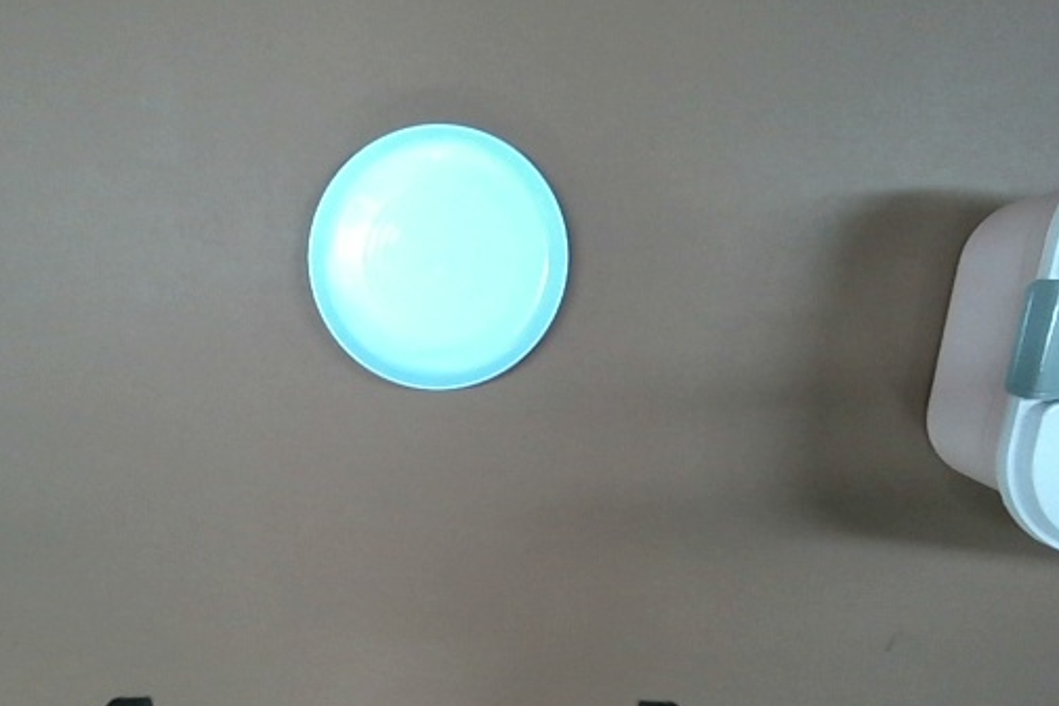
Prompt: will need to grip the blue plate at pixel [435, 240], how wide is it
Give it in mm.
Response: Approx. 183 millimetres.

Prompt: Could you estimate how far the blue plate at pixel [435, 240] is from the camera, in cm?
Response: Approx. 58.5 centimetres.

